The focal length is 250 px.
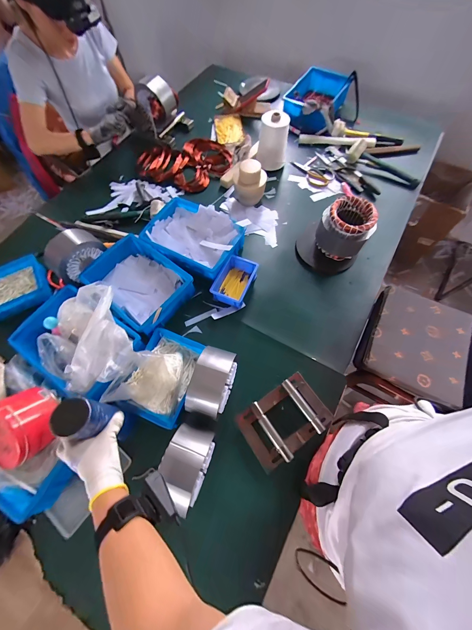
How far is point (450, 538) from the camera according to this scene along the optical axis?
0.153m

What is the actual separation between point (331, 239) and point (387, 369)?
56.4 cm

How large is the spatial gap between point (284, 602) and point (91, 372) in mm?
1211

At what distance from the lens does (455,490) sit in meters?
0.176

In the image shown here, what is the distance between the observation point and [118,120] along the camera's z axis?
3.041 feet

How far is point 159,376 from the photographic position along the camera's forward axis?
0.546 metres

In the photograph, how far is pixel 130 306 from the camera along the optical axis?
706 mm

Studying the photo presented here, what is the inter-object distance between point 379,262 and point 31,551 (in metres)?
1.164

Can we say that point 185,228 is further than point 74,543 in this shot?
Yes

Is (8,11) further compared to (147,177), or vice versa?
(8,11)

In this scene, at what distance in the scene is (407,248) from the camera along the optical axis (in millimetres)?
1607

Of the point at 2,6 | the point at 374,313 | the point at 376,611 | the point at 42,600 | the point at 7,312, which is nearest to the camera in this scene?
the point at 376,611

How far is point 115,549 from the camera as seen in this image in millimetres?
296

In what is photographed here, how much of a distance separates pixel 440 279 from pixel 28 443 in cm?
231.6

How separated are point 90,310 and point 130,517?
45.3 cm

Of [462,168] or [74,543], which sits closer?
[74,543]

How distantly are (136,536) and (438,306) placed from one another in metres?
1.261

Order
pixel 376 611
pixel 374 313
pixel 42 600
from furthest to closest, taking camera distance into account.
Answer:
pixel 374 313, pixel 42 600, pixel 376 611

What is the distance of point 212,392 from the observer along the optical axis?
1.682 ft

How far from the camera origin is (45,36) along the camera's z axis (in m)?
0.831

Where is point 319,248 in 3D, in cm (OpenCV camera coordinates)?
(26.7, -21.3, 79.2)

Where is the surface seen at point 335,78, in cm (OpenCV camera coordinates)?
(46.3, -109.9, 115.1)

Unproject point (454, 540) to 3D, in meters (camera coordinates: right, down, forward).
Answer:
(0.133, 0.137, 0.150)
